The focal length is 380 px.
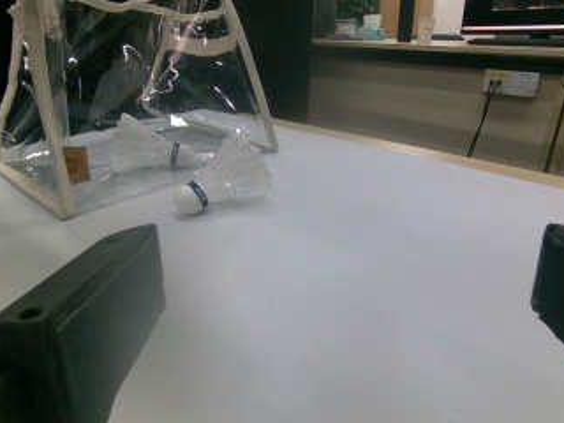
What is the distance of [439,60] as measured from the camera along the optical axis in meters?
1.32

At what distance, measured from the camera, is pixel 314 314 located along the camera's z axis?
8.40 inches

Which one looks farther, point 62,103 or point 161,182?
point 161,182

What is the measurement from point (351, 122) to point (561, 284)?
1.66 metres

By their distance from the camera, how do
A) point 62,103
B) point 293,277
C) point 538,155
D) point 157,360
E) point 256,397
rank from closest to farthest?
point 256,397, point 157,360, point 293,277, point 62,103, point 538,155

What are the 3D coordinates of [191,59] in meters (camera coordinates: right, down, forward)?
(-0.093, -0.159, 0.405)

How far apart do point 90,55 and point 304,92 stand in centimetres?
102.8

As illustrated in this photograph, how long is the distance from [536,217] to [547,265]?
0.28 metres

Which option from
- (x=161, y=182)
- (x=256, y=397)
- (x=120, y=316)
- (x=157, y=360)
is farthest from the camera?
(x=161, y=182)

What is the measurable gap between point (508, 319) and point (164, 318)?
7.50 inches

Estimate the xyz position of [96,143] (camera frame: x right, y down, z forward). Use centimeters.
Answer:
(-17.8, -6.6, 38.3)

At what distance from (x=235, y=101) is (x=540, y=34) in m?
1.44

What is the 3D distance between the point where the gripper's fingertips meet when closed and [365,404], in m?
0.09

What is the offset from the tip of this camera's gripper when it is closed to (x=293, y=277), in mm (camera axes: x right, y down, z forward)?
(-10, 34, 134)

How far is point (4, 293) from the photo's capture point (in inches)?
9.64

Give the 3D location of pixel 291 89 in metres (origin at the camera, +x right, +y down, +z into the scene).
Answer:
(0.035, -0.408, 1.276)

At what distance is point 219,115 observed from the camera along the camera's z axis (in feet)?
1.44

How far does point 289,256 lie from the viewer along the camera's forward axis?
0.880 feet

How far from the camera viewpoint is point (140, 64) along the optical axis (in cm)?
38.1

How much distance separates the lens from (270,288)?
9.33 inches

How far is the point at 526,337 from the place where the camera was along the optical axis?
0.620ft

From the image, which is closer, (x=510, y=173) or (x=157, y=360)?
(x=157, y=360)

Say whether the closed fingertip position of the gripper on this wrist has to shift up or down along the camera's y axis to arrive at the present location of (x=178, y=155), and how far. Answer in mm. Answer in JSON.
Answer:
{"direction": "up", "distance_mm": 68}

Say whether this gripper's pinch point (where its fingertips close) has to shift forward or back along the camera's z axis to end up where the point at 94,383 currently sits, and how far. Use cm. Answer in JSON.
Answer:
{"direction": "back", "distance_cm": 5.2}

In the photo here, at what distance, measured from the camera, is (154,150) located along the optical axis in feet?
1.35

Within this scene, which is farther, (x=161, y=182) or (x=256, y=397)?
(x=161, y=182)

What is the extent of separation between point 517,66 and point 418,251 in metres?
1.22
